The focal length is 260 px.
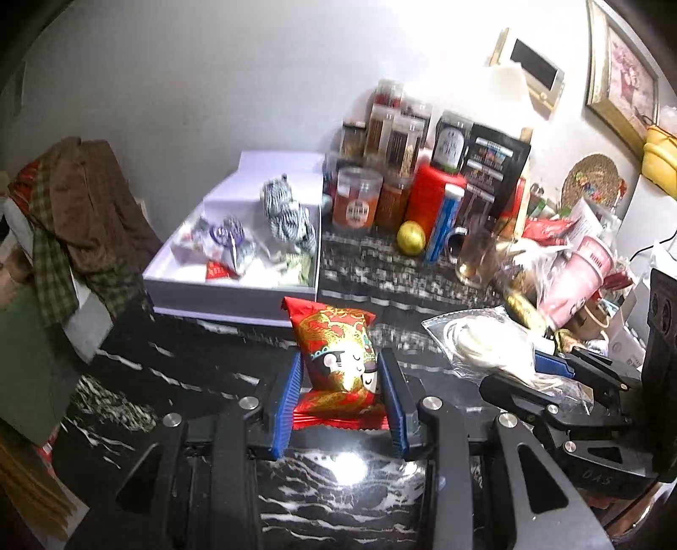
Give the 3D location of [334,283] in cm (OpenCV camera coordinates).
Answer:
(-0.4, -0.4, 38.2)

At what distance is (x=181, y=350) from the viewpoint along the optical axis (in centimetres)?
25.7

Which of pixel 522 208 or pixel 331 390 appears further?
pixel 522 208

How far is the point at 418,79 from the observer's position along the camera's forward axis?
0.452 meters

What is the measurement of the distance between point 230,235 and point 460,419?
349mm

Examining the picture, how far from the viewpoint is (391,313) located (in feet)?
1.154

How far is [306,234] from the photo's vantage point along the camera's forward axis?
14.40 inches

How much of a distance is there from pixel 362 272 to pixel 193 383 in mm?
292

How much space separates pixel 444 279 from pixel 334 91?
50.5 centimetres

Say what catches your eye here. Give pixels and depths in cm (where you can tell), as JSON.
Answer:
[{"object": "striped black-and-white cloth", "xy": [288, 212], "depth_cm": 35.7}, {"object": "glass mug", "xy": [474, 258]}, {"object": "lemon", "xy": [411, 238], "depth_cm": 43.8}, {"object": "white open box", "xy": [237, 292], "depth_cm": 27.5}, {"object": "red canister", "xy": [436, 199], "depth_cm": 42.2}]

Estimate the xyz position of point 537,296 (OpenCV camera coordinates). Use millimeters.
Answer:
(337, 17, 345)

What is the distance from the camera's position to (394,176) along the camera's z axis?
1.508ft

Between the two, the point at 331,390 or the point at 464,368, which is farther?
the point at 464,368

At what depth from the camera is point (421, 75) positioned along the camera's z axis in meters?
0.444

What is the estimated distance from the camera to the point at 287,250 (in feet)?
1.208

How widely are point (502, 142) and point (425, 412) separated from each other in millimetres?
527

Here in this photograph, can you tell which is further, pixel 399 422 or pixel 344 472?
pixel 344 472

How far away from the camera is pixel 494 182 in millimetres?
407
